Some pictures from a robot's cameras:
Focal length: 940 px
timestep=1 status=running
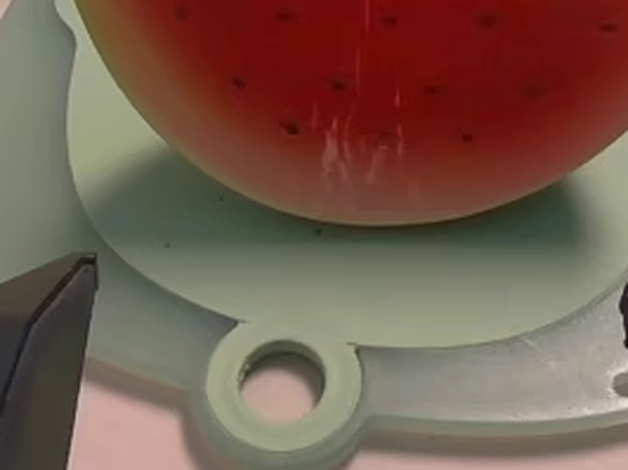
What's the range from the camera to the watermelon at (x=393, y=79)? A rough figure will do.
19cm

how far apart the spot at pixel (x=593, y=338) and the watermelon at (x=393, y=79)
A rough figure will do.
7cm

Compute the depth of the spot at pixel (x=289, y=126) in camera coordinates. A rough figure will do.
20cm

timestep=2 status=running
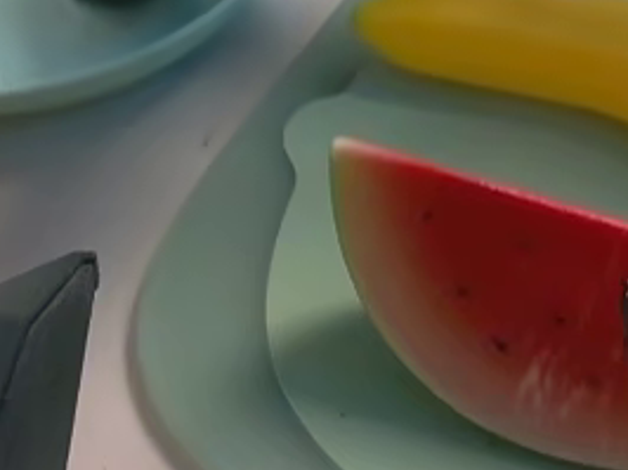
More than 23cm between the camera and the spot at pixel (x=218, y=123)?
yes

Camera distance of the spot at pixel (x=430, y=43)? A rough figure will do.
29cm

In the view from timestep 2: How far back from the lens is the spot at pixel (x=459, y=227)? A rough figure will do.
19cm

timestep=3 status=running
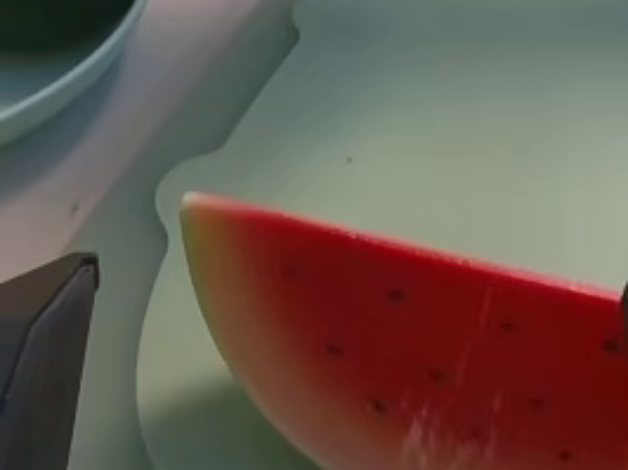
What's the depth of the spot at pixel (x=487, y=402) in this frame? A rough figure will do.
18cm

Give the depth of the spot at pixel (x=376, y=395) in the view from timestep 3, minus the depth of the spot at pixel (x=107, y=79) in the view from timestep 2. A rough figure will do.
-10cm

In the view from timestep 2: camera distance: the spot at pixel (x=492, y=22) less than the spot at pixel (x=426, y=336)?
no

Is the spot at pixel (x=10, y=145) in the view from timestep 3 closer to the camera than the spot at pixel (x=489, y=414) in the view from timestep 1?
no

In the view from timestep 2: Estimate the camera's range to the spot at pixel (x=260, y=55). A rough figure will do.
32cm

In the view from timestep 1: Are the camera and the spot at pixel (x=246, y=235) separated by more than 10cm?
yes

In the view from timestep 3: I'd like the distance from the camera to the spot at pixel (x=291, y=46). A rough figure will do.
32cm

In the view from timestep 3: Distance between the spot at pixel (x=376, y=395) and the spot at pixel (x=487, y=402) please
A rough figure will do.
2cm

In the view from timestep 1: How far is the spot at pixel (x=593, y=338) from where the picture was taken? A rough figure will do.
21cm

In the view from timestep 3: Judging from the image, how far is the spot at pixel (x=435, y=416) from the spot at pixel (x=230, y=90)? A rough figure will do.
16cm

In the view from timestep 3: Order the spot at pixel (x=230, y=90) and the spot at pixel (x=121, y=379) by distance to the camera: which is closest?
the spot at pixel (x=121, y=379)

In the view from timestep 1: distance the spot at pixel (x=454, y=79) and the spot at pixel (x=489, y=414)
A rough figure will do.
7cm

